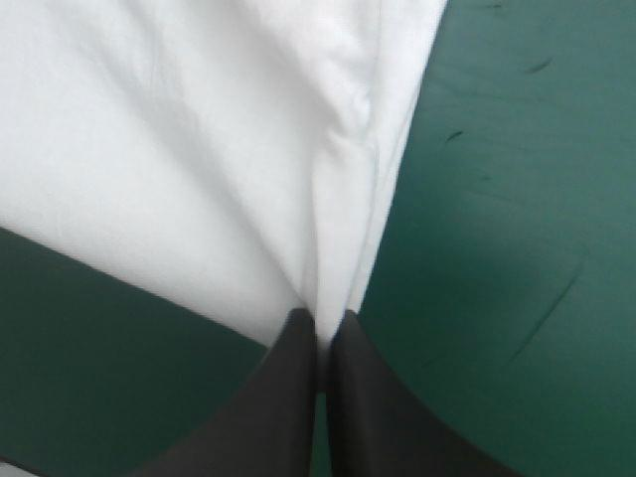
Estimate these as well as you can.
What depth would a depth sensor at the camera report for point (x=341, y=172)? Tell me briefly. Approximately 15 cm.
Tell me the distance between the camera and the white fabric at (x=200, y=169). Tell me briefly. Approximately 17 cm.
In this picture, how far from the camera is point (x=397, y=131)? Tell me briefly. Looks like 15 cm.
